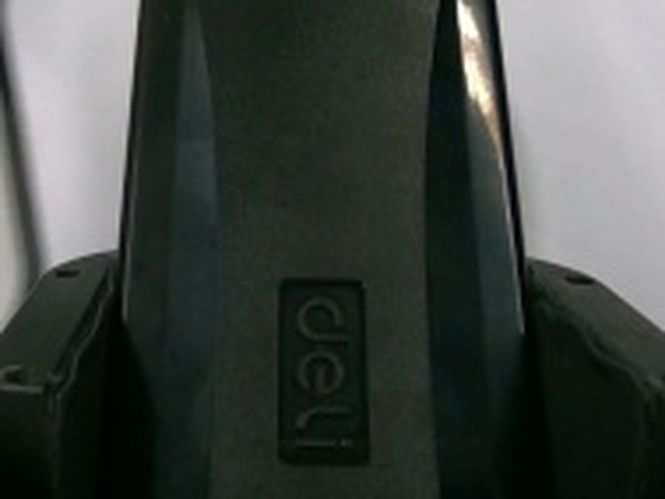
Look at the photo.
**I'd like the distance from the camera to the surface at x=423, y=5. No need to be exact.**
4in

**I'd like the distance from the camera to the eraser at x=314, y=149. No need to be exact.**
3in

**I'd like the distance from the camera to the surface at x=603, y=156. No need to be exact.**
5in

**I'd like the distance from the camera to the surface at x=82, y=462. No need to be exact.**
3in

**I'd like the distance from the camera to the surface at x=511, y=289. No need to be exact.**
3in

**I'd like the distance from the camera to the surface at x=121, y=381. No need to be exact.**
3in

